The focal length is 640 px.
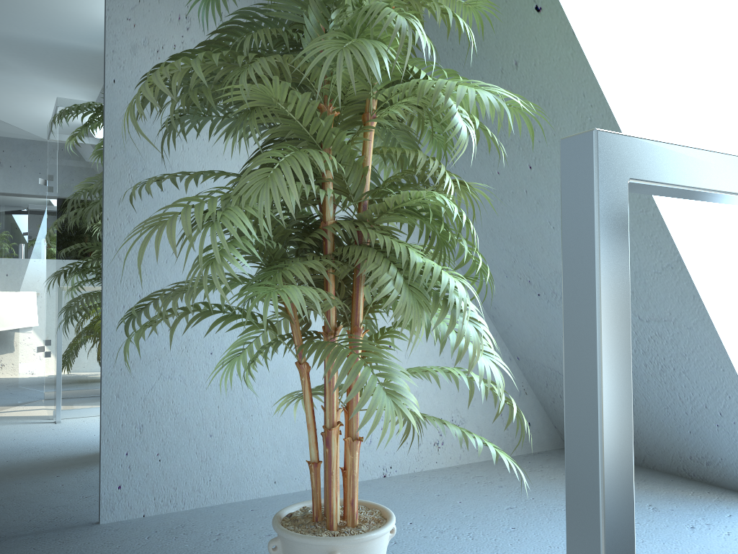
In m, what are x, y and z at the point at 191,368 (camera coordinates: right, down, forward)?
(-0.66, 0.34, 2.36)

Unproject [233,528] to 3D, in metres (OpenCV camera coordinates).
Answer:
(-0.46, 0.84, 2.14)

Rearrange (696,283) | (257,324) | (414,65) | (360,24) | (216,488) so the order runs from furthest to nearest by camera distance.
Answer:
1. (216,488)
2. (696,283)
3. (414,65)
4. (257,324)
5. (360,24)

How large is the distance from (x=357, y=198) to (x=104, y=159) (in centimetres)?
122

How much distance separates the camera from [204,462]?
93.4 inches

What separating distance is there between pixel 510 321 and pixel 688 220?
1052 millimetres

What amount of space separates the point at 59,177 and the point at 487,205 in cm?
158

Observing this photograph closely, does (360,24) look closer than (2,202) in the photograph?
Yes

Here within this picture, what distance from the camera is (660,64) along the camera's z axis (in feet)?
6.61

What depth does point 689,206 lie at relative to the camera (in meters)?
2.06

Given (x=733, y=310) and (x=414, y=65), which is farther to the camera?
(x=733, y=310)

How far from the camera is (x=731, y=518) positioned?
7.28 feet

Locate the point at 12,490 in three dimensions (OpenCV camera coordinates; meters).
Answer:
(-1.16, 0.69, 2.08)

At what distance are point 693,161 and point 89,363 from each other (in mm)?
2165

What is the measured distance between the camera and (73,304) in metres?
2.19

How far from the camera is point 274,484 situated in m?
2.51

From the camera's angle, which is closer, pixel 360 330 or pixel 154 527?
pixel 360 330

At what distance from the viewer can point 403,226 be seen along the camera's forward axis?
9.35ft

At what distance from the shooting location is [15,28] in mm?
2128

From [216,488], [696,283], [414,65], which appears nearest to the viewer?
[414,65]

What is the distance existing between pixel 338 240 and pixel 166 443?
126cm

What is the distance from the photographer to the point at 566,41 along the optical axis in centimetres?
186

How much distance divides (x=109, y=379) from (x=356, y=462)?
117 cm
